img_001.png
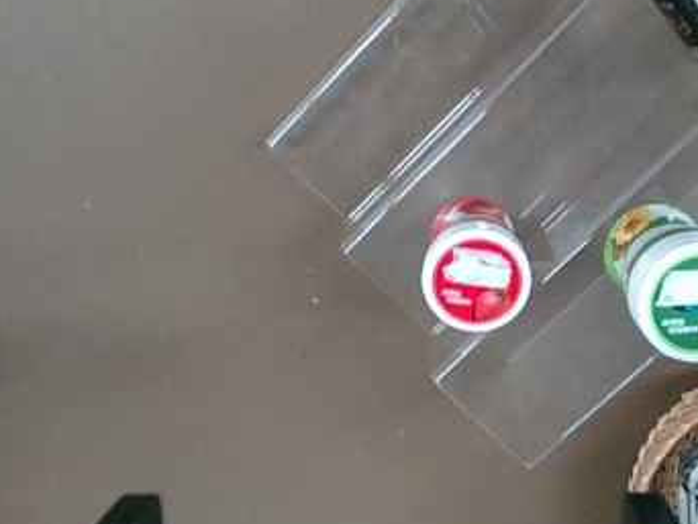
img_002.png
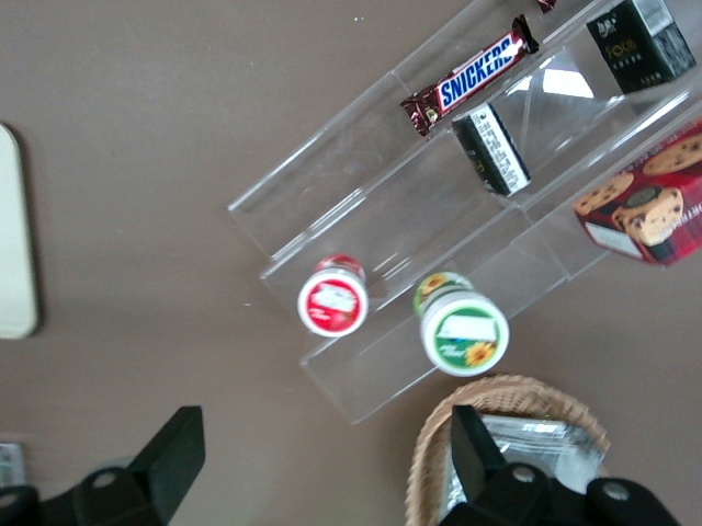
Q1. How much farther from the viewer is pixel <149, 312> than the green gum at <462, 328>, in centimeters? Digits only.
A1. 24.8

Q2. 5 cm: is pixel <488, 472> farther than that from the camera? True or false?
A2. True.

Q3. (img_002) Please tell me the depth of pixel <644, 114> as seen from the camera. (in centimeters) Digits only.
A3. 33.5

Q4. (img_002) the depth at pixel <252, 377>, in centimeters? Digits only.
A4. 54.1

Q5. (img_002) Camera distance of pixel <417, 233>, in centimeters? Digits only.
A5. 47.8

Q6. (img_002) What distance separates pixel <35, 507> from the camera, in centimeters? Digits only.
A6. 9.3

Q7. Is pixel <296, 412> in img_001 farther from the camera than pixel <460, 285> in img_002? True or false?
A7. True.

